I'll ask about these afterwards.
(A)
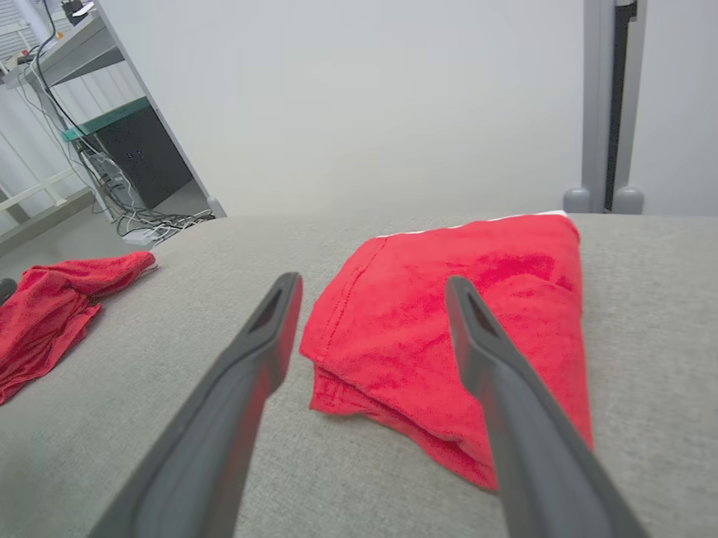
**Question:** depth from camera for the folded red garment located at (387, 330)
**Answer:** 204 mm.

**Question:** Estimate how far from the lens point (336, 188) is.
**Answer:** 843 mm.

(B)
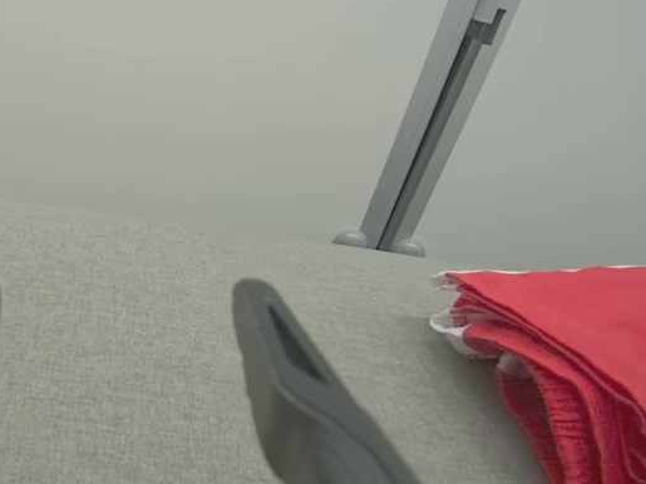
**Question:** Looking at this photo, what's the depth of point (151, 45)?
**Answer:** 619 mm.

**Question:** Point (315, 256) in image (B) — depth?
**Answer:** 418 mm.

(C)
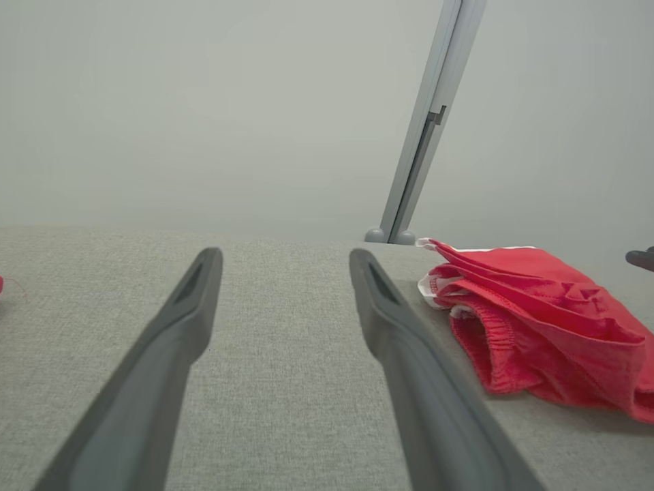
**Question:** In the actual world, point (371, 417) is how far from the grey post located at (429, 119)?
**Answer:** 583 mm.

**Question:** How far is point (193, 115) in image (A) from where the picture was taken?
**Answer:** 940 mm.

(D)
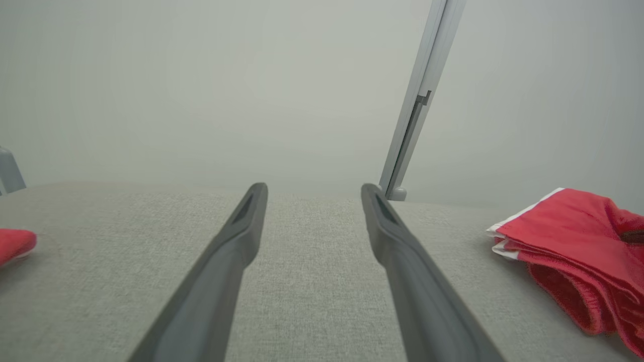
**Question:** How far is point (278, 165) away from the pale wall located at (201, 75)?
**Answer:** 267 mm.

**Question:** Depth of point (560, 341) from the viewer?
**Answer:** 189 mm.

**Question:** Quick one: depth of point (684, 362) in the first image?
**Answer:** 180 mm.

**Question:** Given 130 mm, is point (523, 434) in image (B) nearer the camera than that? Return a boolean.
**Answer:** False

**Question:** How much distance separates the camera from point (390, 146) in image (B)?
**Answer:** 732 mm.

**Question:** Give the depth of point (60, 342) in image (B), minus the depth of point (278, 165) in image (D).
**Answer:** -382 mm.

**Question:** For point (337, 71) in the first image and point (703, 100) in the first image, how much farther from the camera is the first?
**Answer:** 240 mm.

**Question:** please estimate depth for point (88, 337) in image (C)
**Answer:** 219 mm.

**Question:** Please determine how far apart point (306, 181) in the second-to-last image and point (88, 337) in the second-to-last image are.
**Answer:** 500 mm.

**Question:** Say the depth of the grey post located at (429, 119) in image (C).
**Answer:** 646 mm.

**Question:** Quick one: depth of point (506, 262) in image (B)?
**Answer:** 834 mm.

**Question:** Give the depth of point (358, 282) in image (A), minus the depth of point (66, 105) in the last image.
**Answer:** -299 mm.

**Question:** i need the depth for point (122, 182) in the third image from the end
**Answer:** 682 mm.

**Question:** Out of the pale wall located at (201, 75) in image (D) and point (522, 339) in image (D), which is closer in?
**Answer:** Point (522, 339) in image (D).

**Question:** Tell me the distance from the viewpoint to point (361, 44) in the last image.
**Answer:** 525 mm.

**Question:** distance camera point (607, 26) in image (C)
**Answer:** 583 mm.

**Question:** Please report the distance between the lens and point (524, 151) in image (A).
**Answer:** 574 mm.

